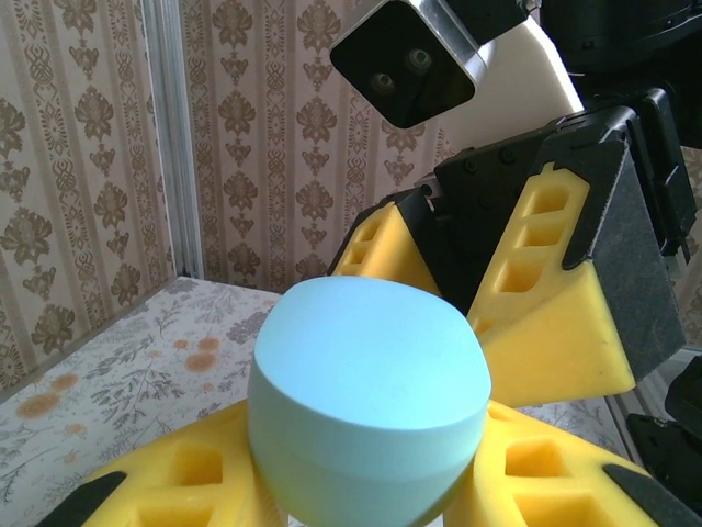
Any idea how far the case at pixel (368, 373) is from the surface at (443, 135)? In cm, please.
64.2 cm
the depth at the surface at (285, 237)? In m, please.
0.788 m
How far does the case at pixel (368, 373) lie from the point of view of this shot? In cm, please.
6.0 cm
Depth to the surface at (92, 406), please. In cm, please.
49.1 cm
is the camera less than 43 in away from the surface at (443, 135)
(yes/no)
yes
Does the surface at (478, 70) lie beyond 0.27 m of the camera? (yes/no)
no
